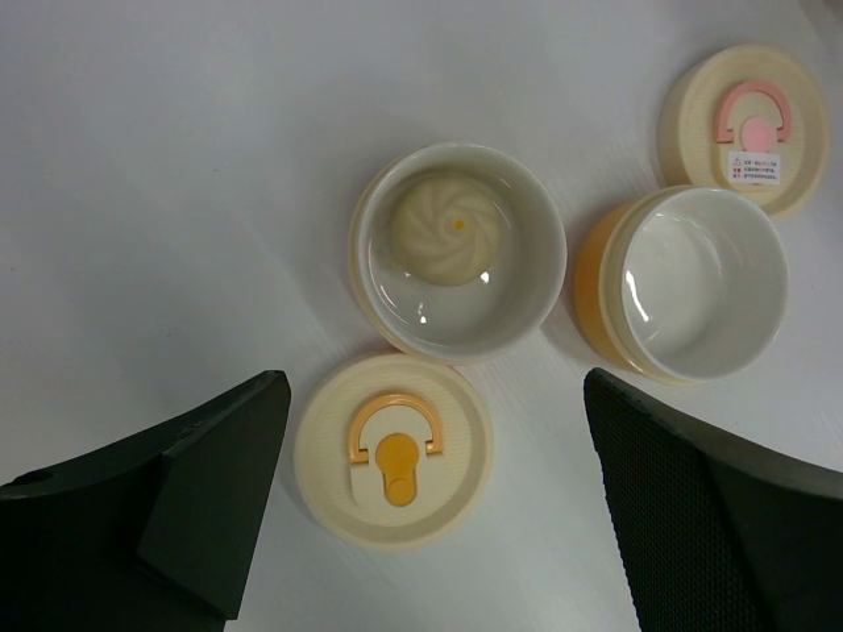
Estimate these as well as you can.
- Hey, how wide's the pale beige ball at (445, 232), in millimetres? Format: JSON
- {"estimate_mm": 61}
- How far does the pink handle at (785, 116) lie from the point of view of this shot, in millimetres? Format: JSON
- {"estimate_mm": 332}
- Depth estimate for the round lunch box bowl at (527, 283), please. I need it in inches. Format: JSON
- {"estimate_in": 11.3}
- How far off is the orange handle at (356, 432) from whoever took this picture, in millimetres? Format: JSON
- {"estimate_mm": 288}
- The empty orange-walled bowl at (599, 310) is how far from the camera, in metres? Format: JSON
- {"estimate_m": 0.289}
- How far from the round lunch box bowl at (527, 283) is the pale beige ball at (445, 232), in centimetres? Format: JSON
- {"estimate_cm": 6.0}
